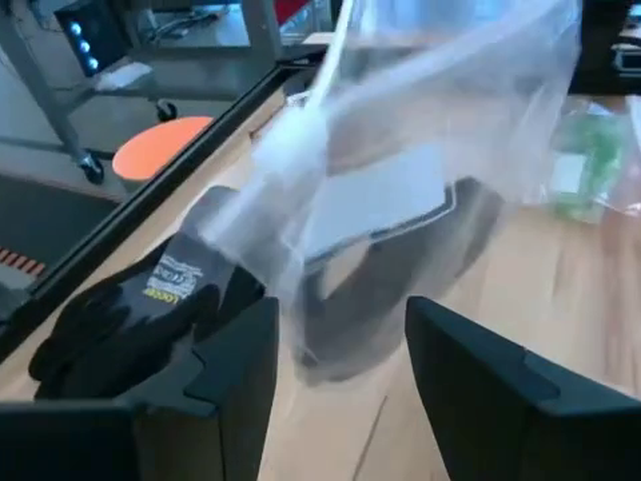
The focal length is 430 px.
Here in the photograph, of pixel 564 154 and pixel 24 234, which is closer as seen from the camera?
pixel 564 154

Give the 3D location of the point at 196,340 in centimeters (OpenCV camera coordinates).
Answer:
(-8.4, 6.7, 29.0)

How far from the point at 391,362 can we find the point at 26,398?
0.25 metres

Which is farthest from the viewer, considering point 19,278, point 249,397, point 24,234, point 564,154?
point 24,234

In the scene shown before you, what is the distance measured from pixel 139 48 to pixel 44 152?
86.2 cm

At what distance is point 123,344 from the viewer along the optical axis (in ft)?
0.93

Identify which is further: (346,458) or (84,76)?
(84,76)

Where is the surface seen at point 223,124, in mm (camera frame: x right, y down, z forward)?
(-117, -139, 519)

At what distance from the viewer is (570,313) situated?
0.28m

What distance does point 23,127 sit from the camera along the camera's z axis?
282.9 cm

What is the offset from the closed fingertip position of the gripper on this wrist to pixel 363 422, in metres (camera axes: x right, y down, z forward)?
(0.018, 0.085, 0.139)

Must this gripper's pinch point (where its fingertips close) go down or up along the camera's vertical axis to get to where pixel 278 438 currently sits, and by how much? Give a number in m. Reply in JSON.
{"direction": "down", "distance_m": 0.095}

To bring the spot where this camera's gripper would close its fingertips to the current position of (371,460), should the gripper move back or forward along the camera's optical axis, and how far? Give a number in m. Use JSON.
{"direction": "forward", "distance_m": 0.124}

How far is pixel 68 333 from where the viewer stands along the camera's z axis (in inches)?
11.75

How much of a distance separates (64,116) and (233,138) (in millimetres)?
1843

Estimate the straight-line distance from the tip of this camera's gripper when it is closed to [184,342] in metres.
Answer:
0.21

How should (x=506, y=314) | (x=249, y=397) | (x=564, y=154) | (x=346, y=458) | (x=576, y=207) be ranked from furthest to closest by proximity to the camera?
(x=564, y=154) → (x=576, y=207) → (x=506, y=314) → (x=346, y=458) → (x=249, y=397)

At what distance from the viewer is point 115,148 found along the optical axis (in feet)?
7.86

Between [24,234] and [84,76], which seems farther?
[84,76]

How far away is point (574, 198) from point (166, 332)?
1.041 ft

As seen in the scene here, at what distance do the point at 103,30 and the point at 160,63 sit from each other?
1.29m

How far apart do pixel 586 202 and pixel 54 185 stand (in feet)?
8.10

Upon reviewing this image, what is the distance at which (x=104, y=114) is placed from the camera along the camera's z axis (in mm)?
2788

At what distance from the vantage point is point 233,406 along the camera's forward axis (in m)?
0.06

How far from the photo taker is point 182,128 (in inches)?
26.05

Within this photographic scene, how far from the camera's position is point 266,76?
60.2cm

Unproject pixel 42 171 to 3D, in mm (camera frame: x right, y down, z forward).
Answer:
(-1545, -382, 2335)
